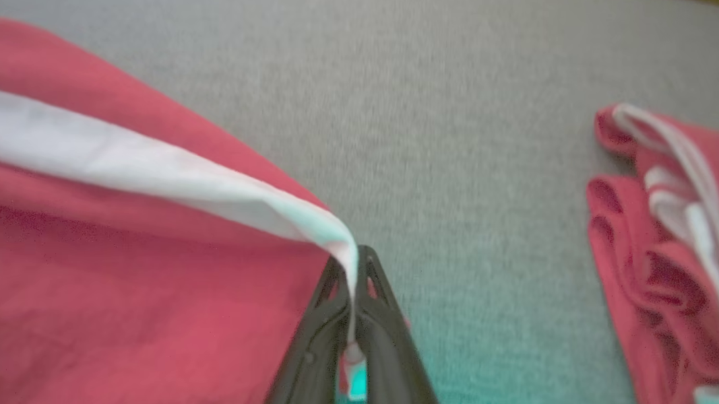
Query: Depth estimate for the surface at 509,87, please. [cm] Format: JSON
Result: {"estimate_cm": 17.8}
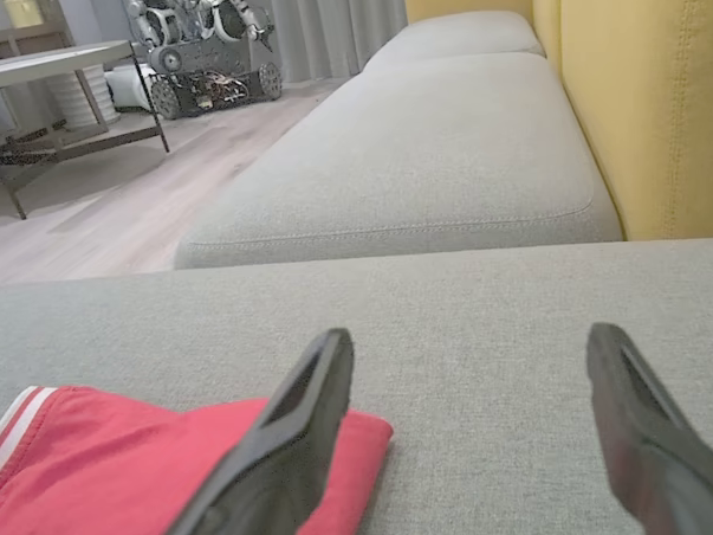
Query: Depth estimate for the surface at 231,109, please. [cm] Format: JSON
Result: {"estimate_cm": 349.6}
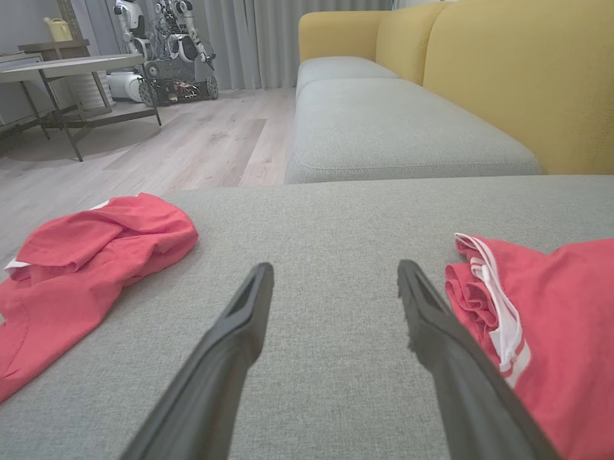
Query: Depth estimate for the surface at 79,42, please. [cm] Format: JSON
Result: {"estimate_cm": 260.3}
